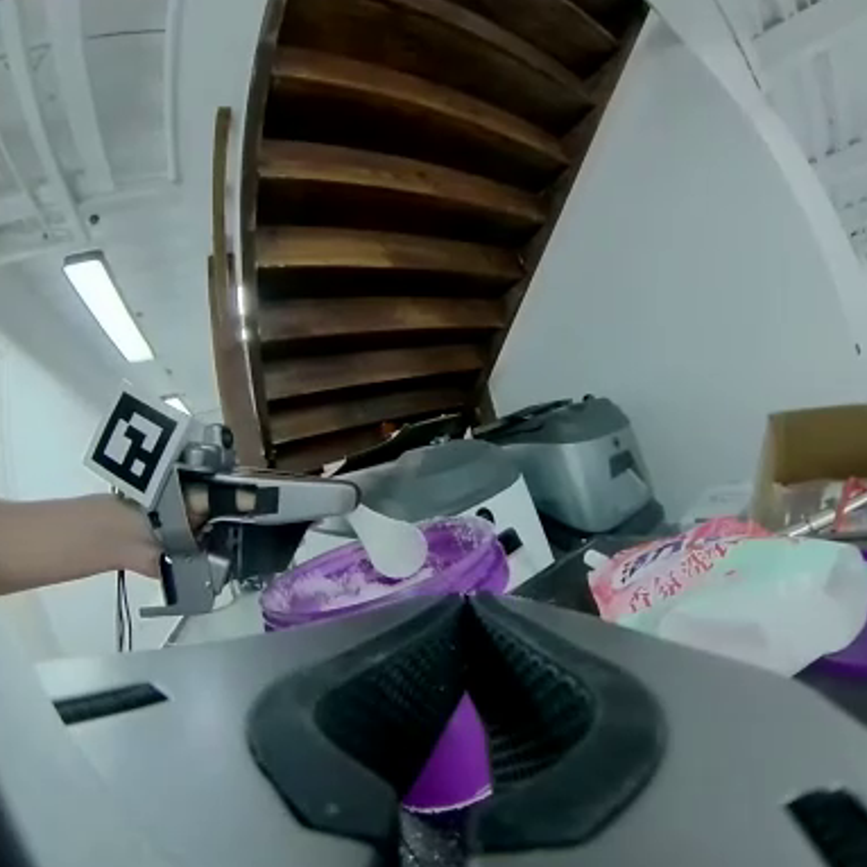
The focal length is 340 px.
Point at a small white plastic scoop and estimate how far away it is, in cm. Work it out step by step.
Location: (381, 542)
Edge pixels: (366, 551), (415, 523)
Size in the image = sqrt((415 - 366)^2 + (551 - 523)^2) = 56 px
Actual size ≈ 4.6 cm
Depth = focal length * actual size / size in the image = 340 * 4.6 / 56 = 27.9 cm
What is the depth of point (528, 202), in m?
1.330
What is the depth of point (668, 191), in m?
0.998
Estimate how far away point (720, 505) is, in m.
0.881
